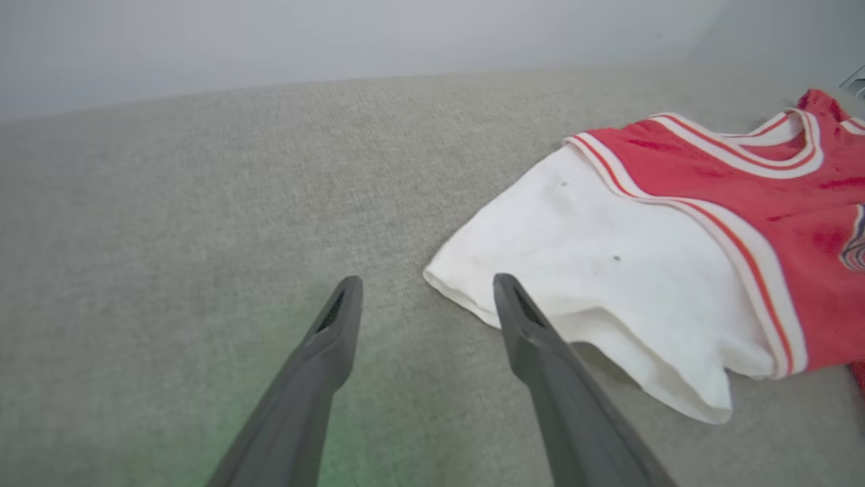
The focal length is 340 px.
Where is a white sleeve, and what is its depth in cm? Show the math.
Pixel: (623, 269)
Opposite edges: (483, 208), (768, 375)
Span in pixels = sqrt((768 - 483)^2 + (375 - 208)^2) = 330 px
Actual span: about 13.4 cm
Depth = focal length * actual span / span in pixels = 340 * 13.4 / 330 = 13.8 cm
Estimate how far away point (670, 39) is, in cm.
44.0
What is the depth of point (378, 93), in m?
0.224
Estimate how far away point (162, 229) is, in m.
0.147
